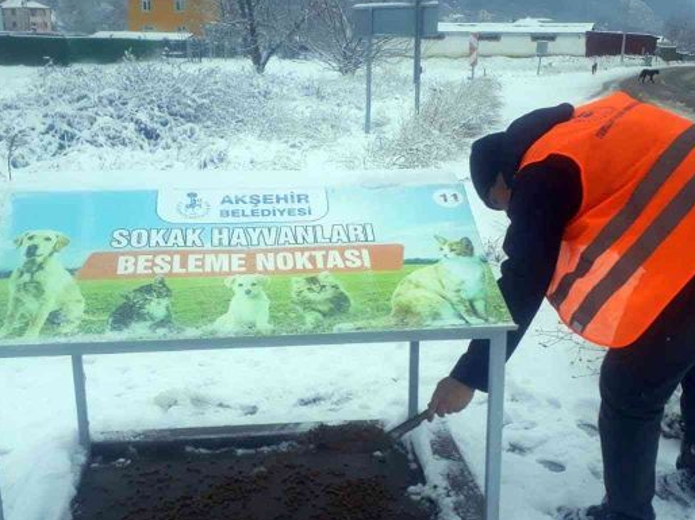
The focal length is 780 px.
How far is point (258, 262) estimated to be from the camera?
249 centimetres

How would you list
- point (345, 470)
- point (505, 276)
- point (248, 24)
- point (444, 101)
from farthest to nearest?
point (248, 24) → point (444, 101) → point (345, 470) → point (505, 276)

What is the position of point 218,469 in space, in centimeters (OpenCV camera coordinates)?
(-57, 93, 339)

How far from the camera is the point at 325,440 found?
11.8 feet

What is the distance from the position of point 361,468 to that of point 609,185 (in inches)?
66.8

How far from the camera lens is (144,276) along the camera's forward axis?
2425 mm

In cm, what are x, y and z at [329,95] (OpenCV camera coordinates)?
(-46, -405, 1951)

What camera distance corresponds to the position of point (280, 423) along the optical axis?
376 centimetres

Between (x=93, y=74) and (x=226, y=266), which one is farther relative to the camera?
(x=93, y=74)

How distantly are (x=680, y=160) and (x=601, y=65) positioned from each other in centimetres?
4094

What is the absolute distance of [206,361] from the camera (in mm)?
4720

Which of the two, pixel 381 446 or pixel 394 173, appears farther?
pixel 381 446

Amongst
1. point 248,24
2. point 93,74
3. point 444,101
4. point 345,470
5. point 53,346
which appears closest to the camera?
point 53,346

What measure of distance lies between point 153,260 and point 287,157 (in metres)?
9.64

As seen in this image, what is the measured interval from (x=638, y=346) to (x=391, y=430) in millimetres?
1355

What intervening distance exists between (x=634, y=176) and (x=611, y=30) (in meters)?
70.3

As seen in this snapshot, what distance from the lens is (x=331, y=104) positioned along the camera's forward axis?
17.8 meters

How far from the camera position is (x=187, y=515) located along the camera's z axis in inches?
120

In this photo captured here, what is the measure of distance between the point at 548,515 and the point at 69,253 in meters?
2.04

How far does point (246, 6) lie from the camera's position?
27.1 m

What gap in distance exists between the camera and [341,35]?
2654 cm

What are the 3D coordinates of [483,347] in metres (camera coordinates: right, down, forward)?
(0.45, 0.29, 2.59)

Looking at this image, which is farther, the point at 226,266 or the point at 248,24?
the point at 248,24
